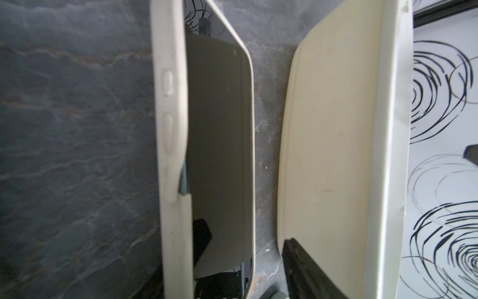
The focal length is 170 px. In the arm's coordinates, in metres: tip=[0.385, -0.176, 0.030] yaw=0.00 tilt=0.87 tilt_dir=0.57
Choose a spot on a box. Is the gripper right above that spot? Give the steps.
Box: at (330, 129)
Going straight down, the gripper lands at: (215, 232)
Offset right in the image ≈ 0.053 m
Offset up in the image ≈ 0.062 m
Image right, in the arm's axes = (cos(yaw), sin(yaw)) = (cos(0.00), sin(0.00)) = (1.000, 0.000)
Image up, in the arm's axes = (-sin(yaw), cos(yaw)) = (0.000, 1.000)
Move = offset right × image right + offset up × image up = 0.053 × (1.000, 0.000) + 0.062 × (0.000, 1.000) = (0.053, 0.062) m
New position = tip + move = (0.385, -0.176) + (0.053, 0.062) = (0.438, -0.114) m
Length of the move = √(0.053² + 0.062²) = 0.082 m
Lined up (within 0.02 m)? 0.082 ≥ 0.02, so no
